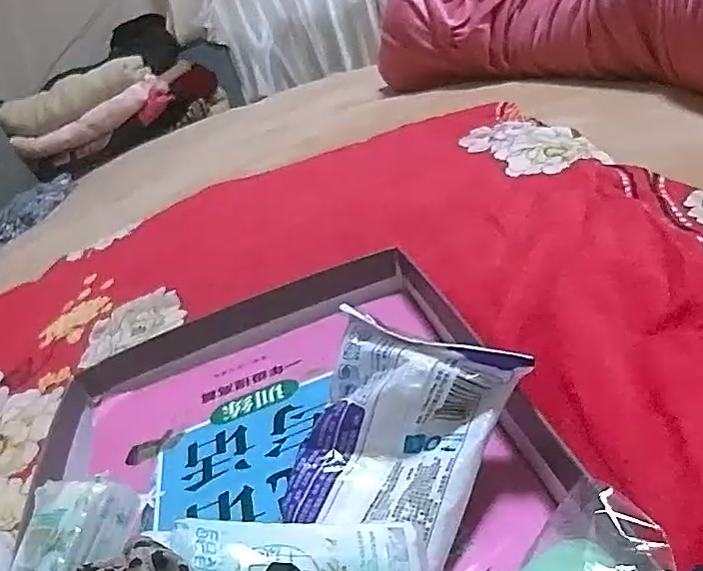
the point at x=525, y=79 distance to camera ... 99.7 cm
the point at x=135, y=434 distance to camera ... 33.4 cm
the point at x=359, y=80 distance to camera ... 149.2 cm
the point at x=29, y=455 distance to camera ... 37.1 cm
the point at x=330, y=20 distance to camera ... 270.4 cm
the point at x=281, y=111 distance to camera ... 140.0 cm
